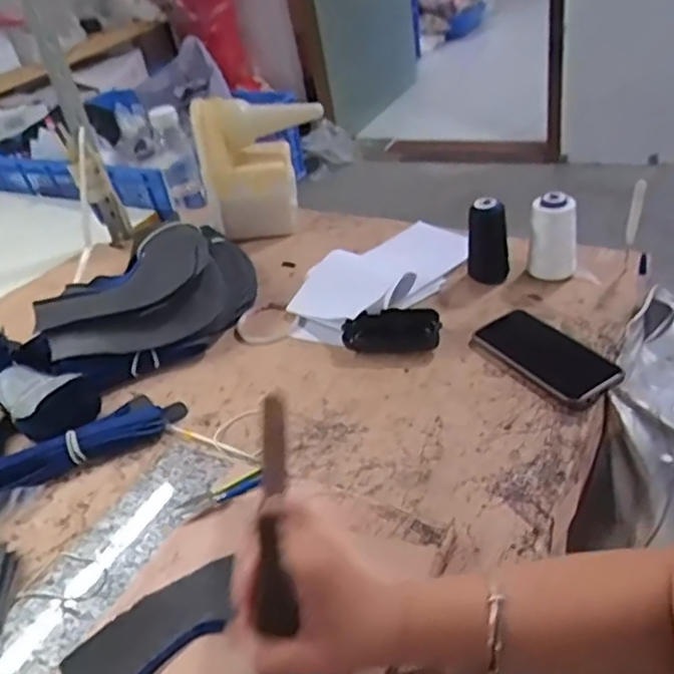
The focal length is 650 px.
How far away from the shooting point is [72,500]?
2.079 feet

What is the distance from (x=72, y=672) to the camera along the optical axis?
1.526 ft

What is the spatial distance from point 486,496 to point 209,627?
252 millimetres

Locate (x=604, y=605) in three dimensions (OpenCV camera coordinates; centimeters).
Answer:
(16.5, 16.6, 40.3)

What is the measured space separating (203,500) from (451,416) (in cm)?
25.3

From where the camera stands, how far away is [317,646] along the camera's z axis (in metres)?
0.382

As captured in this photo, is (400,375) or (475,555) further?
(400,375)

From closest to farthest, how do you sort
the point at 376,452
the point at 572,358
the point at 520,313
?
the point at 376,452
the point at 572,358
the point at 520,313

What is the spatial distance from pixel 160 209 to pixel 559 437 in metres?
0.804

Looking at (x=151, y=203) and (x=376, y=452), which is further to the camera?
(x=151, y=203)

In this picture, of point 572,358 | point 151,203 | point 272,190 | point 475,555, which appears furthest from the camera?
point 151,203

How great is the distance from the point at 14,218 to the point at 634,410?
3.529ft

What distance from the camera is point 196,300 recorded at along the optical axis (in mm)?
782

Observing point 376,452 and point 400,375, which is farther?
point 400,375

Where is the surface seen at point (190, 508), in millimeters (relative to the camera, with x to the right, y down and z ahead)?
(-131, 152, 578)

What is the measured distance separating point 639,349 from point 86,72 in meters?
2.395

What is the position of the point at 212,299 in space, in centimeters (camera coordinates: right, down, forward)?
(-15.3, -4.6, 79.6)

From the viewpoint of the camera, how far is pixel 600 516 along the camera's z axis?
723mm

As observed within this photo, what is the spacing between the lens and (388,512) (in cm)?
54.4

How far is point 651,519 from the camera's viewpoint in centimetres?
71.1

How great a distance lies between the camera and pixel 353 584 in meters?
0.404

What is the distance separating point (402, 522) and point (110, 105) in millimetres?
1368

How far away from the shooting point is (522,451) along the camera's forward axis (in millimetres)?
601
